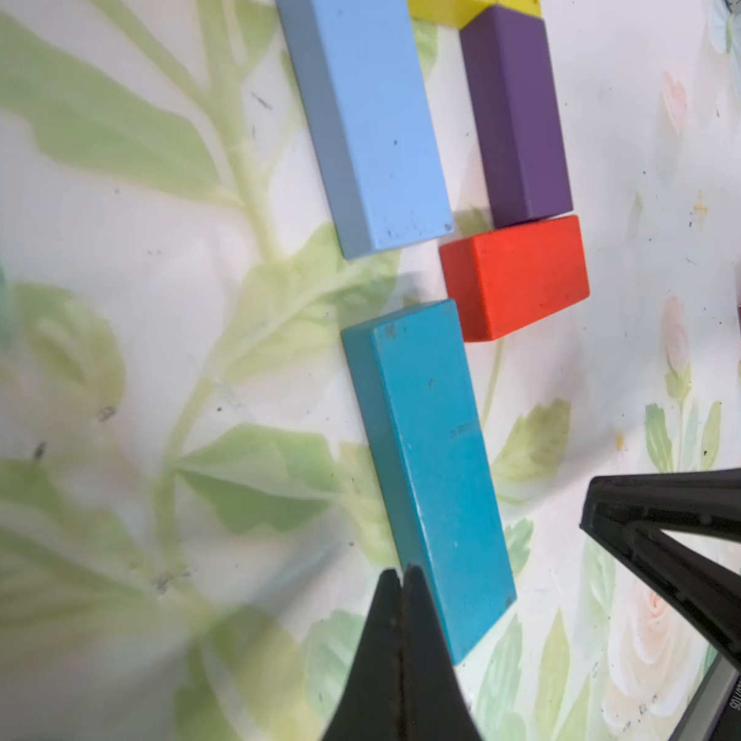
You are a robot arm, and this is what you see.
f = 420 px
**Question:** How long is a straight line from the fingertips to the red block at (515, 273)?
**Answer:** about 90 mm

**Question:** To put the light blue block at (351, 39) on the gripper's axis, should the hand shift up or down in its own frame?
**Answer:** up

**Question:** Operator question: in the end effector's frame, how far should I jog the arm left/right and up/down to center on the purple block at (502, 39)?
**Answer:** right: 30 mm, up: 113 mm

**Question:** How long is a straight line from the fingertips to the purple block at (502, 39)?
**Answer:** about 150 mm

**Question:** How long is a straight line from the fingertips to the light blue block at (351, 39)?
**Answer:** about 120 mm

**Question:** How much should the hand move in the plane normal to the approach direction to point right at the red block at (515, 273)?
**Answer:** right: 34 mm, up: 51 mm

